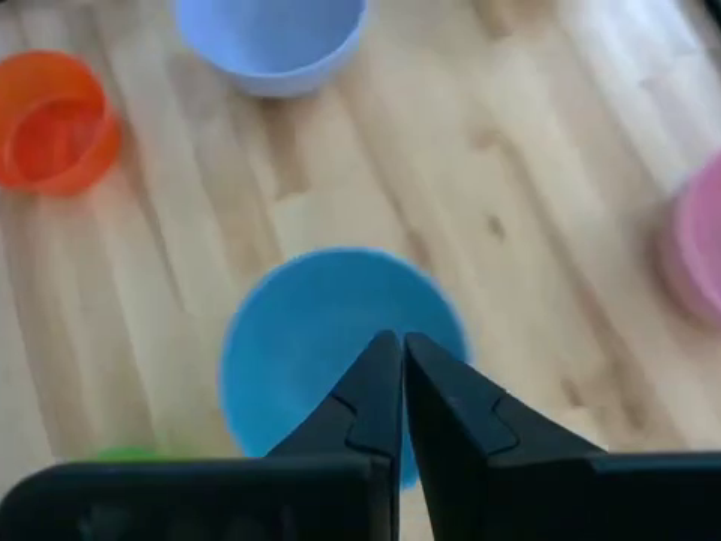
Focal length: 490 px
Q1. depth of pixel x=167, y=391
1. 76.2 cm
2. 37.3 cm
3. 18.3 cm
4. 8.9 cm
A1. 2

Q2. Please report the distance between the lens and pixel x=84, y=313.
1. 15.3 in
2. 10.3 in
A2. 1

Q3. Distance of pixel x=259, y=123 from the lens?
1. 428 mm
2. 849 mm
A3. 1

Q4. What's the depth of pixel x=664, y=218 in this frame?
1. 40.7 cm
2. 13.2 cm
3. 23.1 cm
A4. 1

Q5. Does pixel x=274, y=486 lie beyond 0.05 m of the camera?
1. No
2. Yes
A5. 1

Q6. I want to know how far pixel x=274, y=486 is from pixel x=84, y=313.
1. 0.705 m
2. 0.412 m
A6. 2

